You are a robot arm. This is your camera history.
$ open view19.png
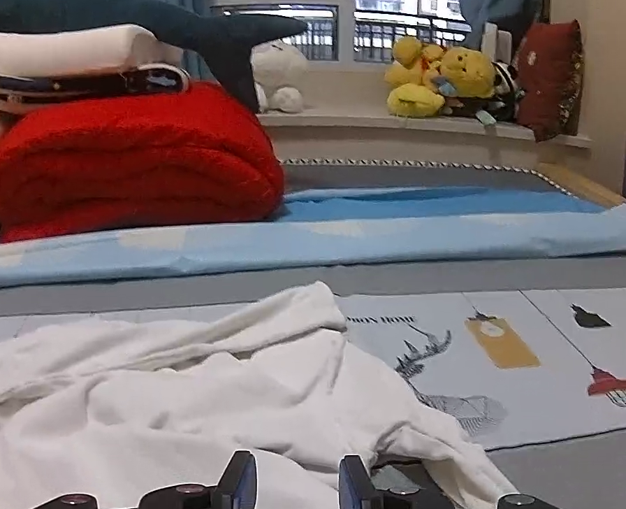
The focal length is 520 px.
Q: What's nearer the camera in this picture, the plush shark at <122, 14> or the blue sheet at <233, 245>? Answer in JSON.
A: {"answer": "blue sheet"}
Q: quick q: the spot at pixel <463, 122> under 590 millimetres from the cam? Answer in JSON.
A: {"answer": false}
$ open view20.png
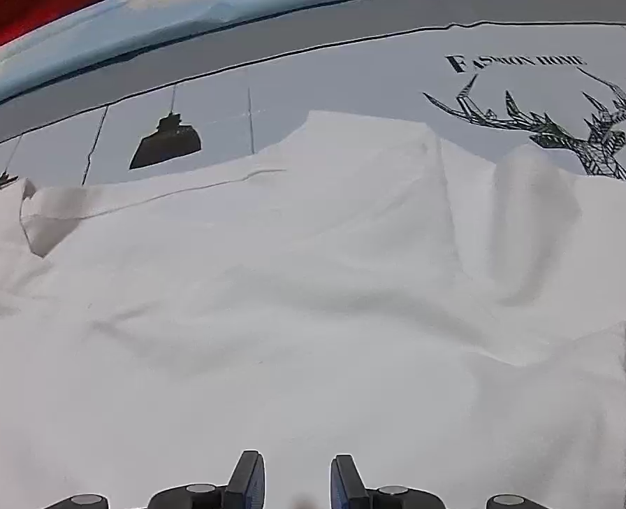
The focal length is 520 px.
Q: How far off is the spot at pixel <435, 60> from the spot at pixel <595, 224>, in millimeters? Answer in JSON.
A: {"answer_mm": 207}
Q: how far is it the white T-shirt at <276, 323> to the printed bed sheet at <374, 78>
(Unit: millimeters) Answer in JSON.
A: {"answer_mm": 236}
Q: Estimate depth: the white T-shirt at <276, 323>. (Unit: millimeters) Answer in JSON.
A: {"answer_mm": 265}
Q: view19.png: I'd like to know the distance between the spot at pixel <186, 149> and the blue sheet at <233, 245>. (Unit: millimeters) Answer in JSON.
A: {"answer_mm": 201}
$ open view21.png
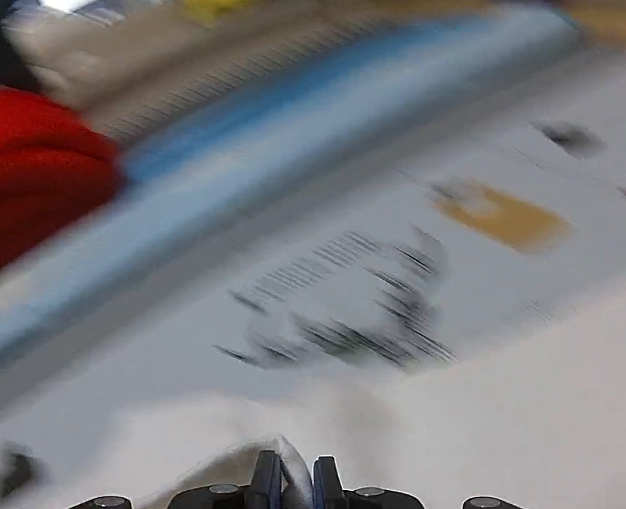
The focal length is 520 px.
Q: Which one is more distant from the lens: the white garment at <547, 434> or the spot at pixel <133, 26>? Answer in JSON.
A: {"answer": "spot at pixel <133, 26>"}
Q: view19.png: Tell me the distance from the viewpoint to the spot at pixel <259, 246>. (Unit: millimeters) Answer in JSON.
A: {"answer_mm": 836}
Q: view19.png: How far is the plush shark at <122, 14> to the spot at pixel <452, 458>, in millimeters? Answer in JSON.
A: {"answer_mm": 1052}
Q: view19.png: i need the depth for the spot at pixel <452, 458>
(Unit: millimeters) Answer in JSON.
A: {"answer_mm": 352}
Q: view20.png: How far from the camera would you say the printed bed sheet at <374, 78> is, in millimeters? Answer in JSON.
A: {"answer_mm": 404}
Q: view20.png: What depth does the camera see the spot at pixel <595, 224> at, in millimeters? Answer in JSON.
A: {"answer_mm": 275}
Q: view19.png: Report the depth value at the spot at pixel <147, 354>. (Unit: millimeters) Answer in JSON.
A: {"answer_mm": 542}
